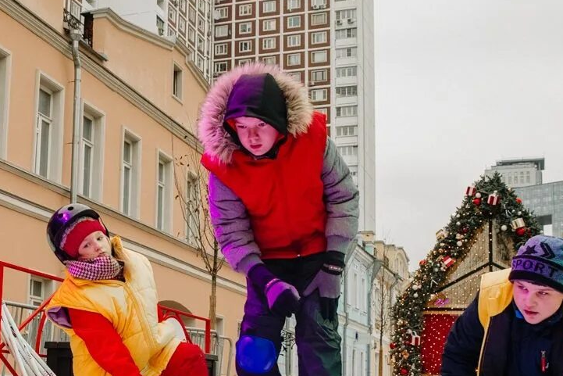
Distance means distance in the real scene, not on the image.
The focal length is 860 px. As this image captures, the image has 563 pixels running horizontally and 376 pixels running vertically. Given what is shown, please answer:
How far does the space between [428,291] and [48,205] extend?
8.21 m

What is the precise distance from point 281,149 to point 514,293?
39.3 inches

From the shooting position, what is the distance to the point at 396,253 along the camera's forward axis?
48.8 meters

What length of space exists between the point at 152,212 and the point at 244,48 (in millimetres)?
50916

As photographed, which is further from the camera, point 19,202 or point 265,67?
point 19,202

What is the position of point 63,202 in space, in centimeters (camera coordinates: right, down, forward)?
(-401, 25, 1554)

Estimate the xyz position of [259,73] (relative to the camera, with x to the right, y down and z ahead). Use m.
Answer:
(-0.08, -0.40, 3.05)

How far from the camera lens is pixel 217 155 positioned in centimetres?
310

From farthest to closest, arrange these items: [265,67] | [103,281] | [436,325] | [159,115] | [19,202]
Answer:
[159,115]
[19,202]
[436,325]
[103,281]
[265,67]

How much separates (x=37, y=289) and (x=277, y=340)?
12.2 meters

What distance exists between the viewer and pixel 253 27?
6872cm

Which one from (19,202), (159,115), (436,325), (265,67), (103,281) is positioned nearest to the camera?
(265,67)

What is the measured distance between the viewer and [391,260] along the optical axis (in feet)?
157

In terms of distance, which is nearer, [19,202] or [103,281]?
[103,281]

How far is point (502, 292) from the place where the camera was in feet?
10.9

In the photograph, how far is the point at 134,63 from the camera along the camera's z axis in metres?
19.6

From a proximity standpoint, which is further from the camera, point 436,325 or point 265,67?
point 436,325

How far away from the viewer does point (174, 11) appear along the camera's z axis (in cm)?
5592

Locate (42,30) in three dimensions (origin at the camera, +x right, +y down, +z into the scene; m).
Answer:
(-4.31, -2.85, 15.39)

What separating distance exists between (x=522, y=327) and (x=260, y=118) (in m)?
1.28

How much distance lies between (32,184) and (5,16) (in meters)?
2.84

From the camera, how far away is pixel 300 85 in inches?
125

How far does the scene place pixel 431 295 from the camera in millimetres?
9273
